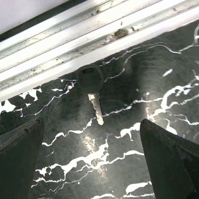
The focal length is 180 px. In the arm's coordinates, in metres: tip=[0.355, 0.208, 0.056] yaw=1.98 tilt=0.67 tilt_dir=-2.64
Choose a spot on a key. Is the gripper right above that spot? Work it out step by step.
Key: at (92, 89)
Going straight down, the gripper lands at: (94, 110)
Offset right in the image ~ -0.002 m
Offset up in the image ~ 0.023 m
Image right, in the arm's axes = (cos(yaw), sin(yaw)) = (cos(1.98), sin(1.98)) = (-0.398, 0.917)
Image up, in the arm's axes = (-sin(yaw), cos(yaw)) = (-0.917, -0.398)
Move = offset right * image right + offset up * image up = -0.002 * (-0.398, 0.917) + 0.023 * (-0.917, -0.398) = (-0.020, -0.011) m
Target = tip + move = (0.355, 0.208) + (-0.020, -0.011) = (0.335, 0.197) m
Length of the move = sqrt((-0.020)**2 + (-0.011)**2) = 0.023 m
Lined up (within 0.02 m)? 0.023 >= 0.02, so no
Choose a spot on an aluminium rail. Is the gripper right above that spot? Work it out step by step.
Aluminium rail: at (45, 49)
Going straight down, the gripper lands at: (94, 110)
Offset right in the image ~ -0.051 m
Offset up in the image ~ 0.061 m
Image right, in the arm's axes = (cos(yaw), sin(yaw)) = (cos(1.98), sin(1.98)) = (-0.398, 0.917)
Image up, in the arm's axes = (-sin(yaw), cos(yaw)) = (-0.917, -0.398)
Move = offset right * image right + offset up * image up = -0.051 * (-0.398, 0.917) + 0.061 * (-0.917, -0.398) = (-0.036, -0.071) m
Target = tip + move = (0.355, 0.208) + (-0.036, -0.071) = (0.319, 0.137) m
Length of the move = sqrt((-0.036)**2 + (-0.071)**2) = 0.080 m
Lined up (within 0.02 m)? 0.080 >= 0.02, so no
